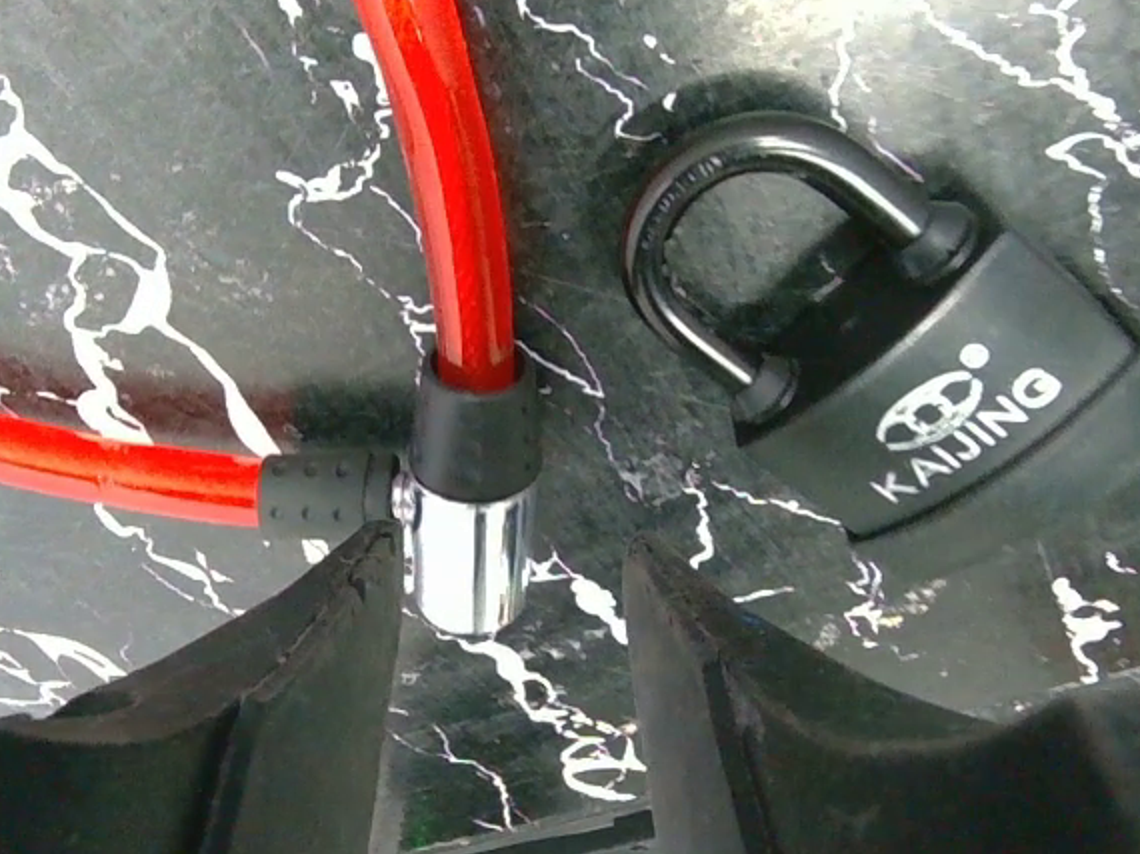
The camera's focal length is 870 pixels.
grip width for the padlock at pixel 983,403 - 5 centimetres.
